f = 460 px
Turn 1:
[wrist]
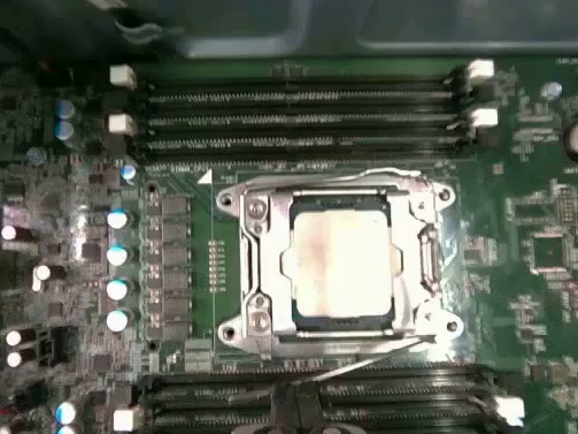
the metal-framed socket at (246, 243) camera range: 20.0 centimeters.
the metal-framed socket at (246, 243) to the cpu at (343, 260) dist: 4.3 centimeters.
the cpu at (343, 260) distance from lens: 19.9 centimeters.
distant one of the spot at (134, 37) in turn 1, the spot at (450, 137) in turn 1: The spot at (450, 137) in turn 1.
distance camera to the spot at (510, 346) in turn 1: 20.8 centimeters.
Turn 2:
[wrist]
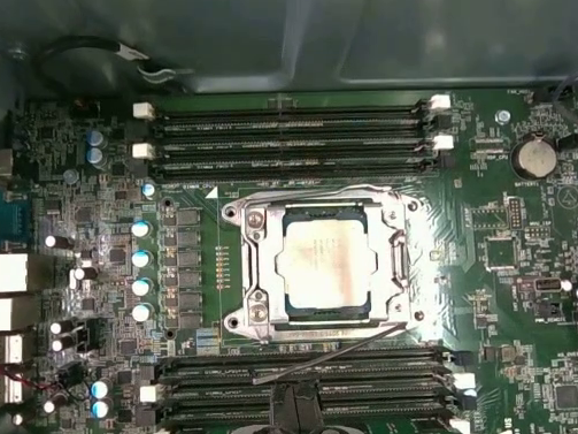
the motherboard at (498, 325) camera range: 23.8 centimeters.
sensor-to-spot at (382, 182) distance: 24.1 centimeters.
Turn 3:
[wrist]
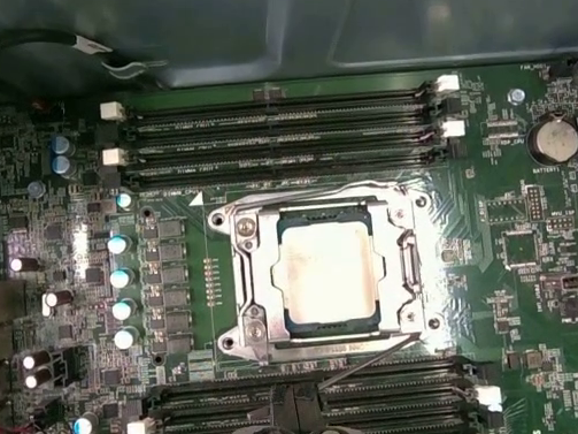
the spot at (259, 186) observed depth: 21.1 centimeters.
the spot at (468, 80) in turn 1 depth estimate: 20.3 centimeters.
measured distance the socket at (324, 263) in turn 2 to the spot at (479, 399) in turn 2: 10.6 centimeters.
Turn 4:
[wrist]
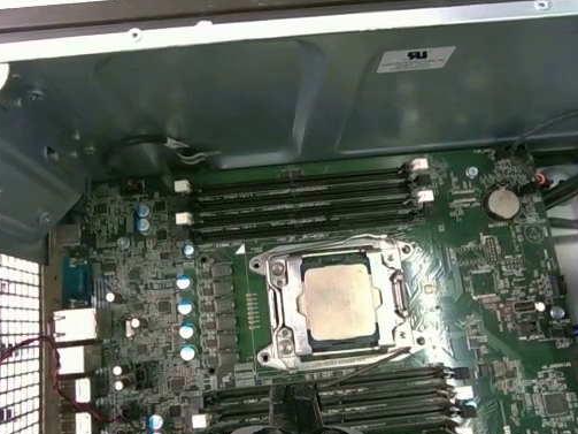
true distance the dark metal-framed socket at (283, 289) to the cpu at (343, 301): 3.6 centimeters.
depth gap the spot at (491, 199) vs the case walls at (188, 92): 9.3 centimeters.
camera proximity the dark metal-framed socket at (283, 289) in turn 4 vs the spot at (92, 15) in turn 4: The spot at (92, 15) in turn 4.
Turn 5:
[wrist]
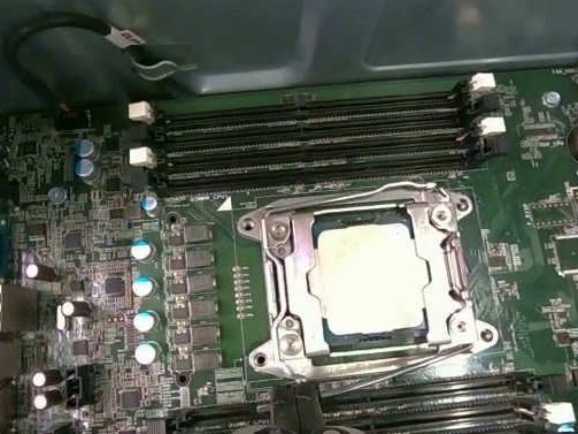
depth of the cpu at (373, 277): 18.8 centimeters.
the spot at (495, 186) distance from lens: 20.9 centimeters.
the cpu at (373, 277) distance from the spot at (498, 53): 11.7 centimeters.
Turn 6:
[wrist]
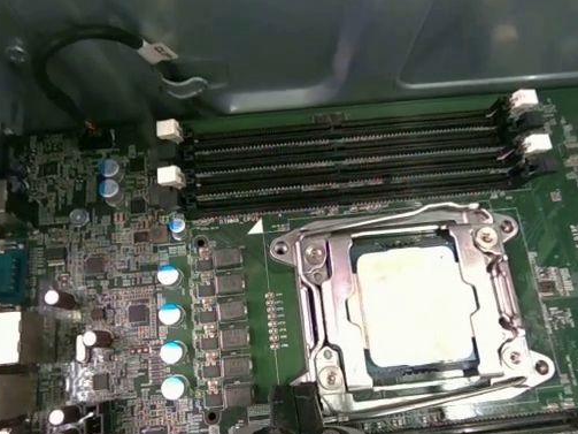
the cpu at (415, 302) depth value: 17.5 centimeters.
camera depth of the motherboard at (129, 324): 17.5 centimeters.
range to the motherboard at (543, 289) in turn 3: 21.8 centimeters.
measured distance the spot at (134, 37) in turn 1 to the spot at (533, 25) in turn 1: 15.7 centimeters.
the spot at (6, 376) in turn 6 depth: 14.6 centimeters.
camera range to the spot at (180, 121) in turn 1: 20.4 centimeters.
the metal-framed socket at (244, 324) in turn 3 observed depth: 20.3 centimeters.
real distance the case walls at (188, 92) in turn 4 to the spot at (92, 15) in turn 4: 6.0 centimeters.
